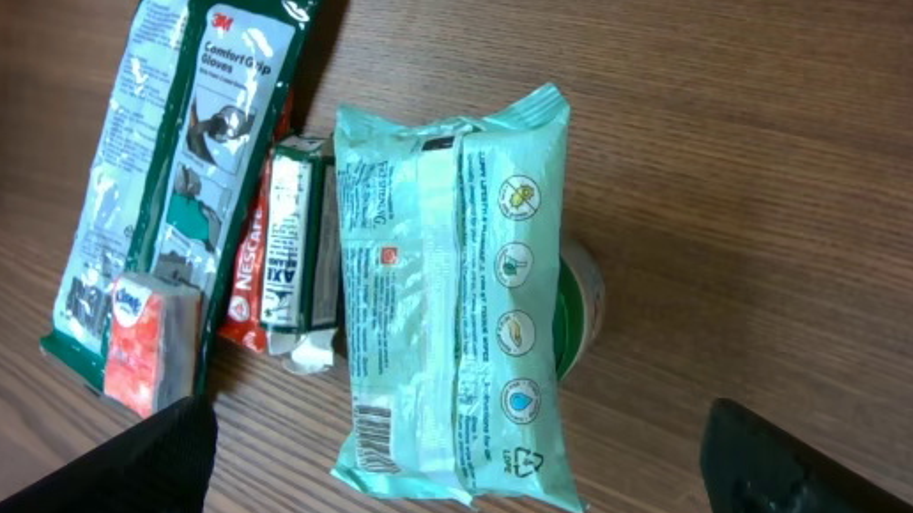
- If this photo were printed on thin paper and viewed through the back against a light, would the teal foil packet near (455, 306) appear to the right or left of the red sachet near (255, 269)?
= left
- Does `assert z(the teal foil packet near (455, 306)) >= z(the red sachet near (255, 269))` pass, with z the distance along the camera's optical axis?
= no
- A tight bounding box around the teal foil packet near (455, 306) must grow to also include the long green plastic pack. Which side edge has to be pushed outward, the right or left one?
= left
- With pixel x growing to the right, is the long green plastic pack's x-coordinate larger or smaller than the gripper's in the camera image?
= smaller
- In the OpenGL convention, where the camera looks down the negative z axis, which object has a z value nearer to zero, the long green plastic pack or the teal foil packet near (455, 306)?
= the teal foil packet
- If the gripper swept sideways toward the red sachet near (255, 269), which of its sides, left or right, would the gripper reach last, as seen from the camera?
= left
